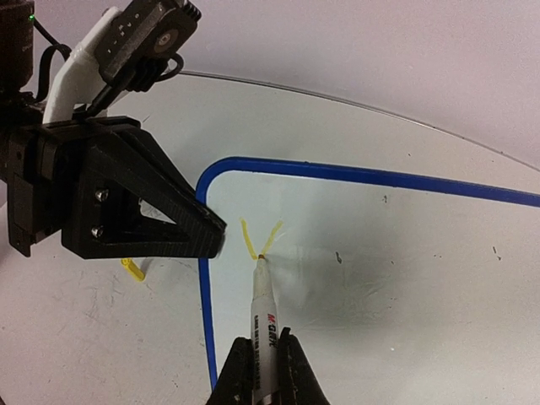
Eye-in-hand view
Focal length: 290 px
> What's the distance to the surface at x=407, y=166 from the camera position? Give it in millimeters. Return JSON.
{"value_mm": 396}
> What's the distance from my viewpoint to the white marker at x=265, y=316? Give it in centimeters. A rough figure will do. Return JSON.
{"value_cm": 10}
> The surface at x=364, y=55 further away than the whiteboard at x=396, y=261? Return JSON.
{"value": true}
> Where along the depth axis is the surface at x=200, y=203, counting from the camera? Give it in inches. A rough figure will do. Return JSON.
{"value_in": 5}
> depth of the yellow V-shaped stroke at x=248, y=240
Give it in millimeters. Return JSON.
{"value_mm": 142}
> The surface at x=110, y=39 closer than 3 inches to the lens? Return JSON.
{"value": false}
